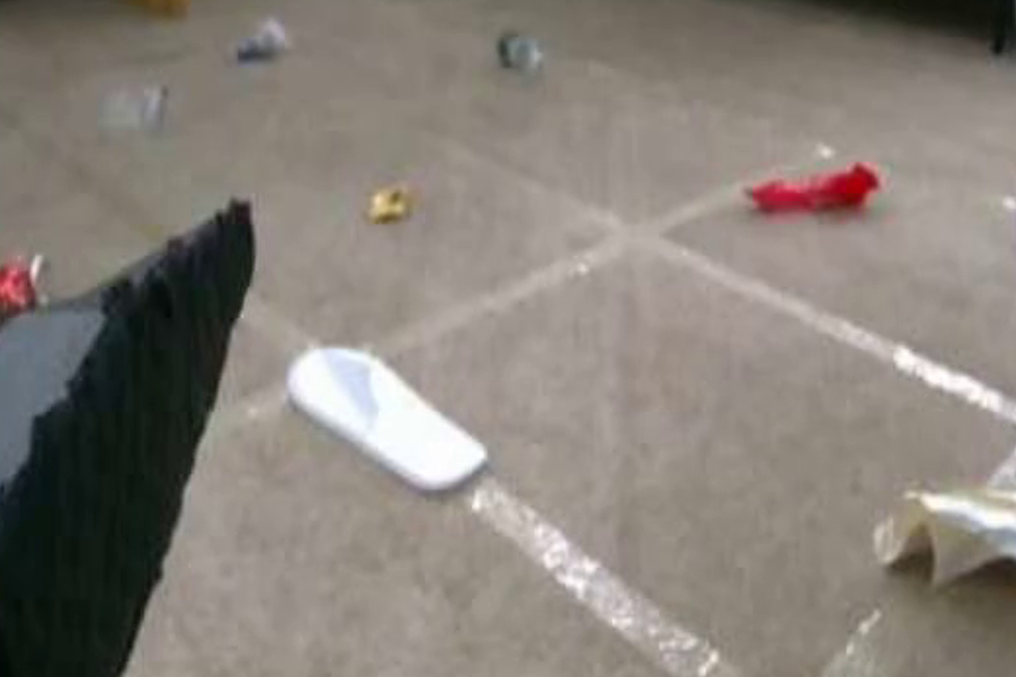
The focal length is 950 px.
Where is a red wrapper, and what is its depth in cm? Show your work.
Pixel: (849, 188)
Edge pixels: (758, 205), (880, 181)
Size in pixels = √((880 − 758)² + (205 − 181)²) = 124 px
True size ≈ 21.6 cm
Depth = focal length × true size ÷ size in pixels = 950 × 21.6 ÷ 124 = 165.5 cm
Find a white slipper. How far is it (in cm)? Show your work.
Pixel: (342, 389)
Edge pixels: (364, 449), (407, 386)
Size in pixels = √((407 − 364)² + (449 − 386)²) = 76 px
True size ≈ 8.5 cm
Depth = focal length × true size ÷ size in pixels = 950 × 8.5 ÷ 76 = 106.2 cm
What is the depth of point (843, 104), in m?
2.112
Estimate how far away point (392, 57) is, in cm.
227.8
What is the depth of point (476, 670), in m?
0.750
